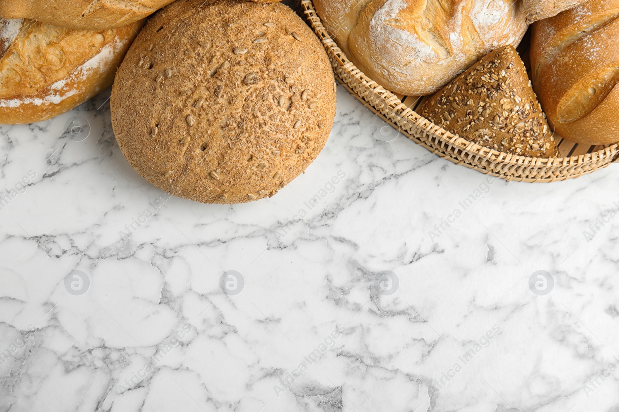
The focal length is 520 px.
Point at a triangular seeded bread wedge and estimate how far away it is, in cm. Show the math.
Location: (494, 107)
Edges: (447, 85), (556, 144)
Size in the image = √((556 − 447)² + (144 − 85)²) = 124 px
Actual size ≈ 10.5 cm
Depth = focal length × actual size ÷ size in the image = 520 × 10.5 ÷ 124 = 44.0 cm
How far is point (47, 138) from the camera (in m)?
0.483
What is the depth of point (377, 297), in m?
0.499
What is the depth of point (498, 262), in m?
0.504
